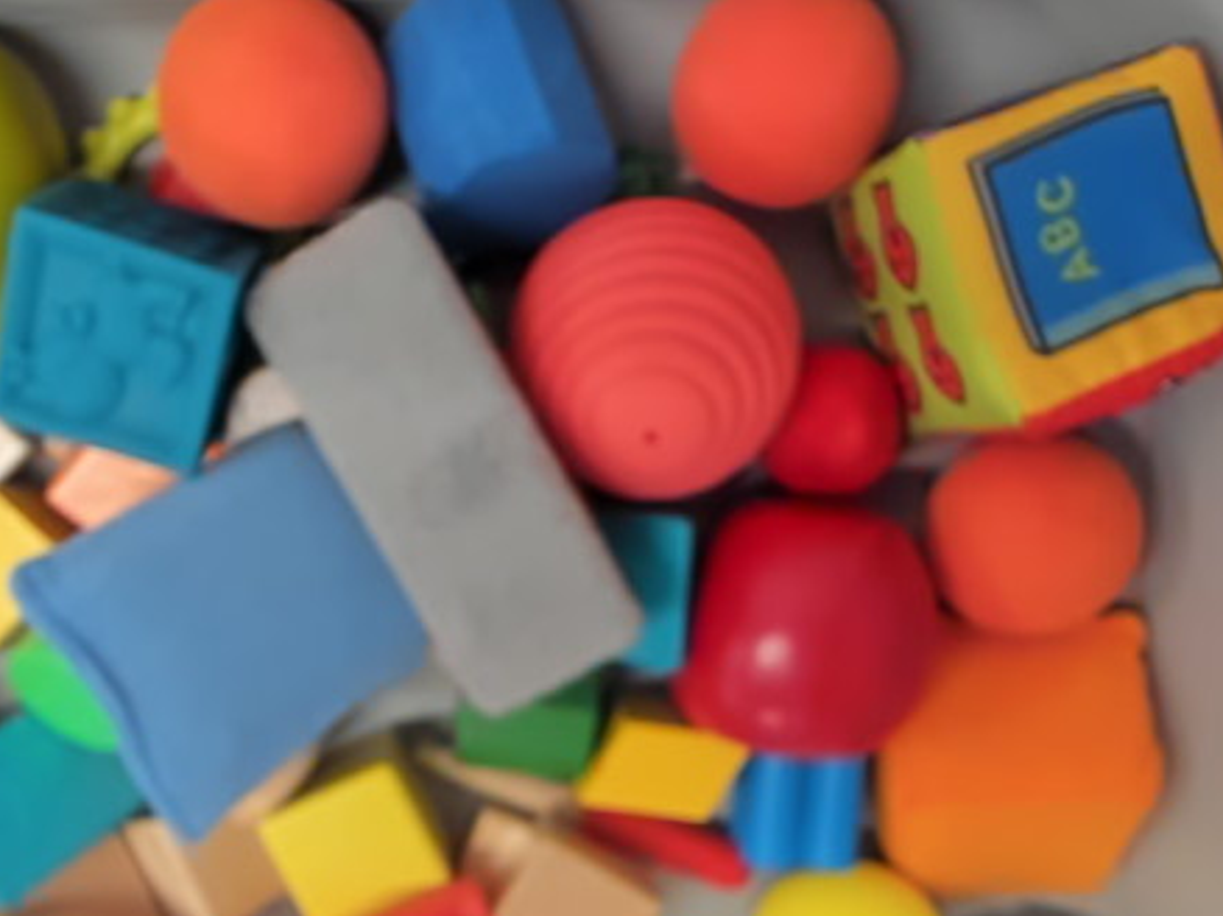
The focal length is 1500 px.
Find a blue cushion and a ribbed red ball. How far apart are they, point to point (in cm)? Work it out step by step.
Blue cushion: pixel (221, 618), depth ≈ 37.3 cm
Ribbed red ball: pixel (657, 347), depth ≈ 35.6 cm
Offset in the image plane ≈ 12.3 cm
Depth offset = 37.3 - 35.6 = 1.7 cm
Total distance = sqrt(offset in the image plane^2 + depth offset^2) = sqrt(12.3^2 + 1.7^2) = 12.4 cm
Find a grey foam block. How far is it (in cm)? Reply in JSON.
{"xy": [439, 448], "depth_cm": 36.3}
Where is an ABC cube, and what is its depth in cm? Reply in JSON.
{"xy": [1062, 241], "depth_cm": 34.9}
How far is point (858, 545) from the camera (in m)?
0.385
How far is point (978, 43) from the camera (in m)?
0.400
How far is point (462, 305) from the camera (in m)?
0.356
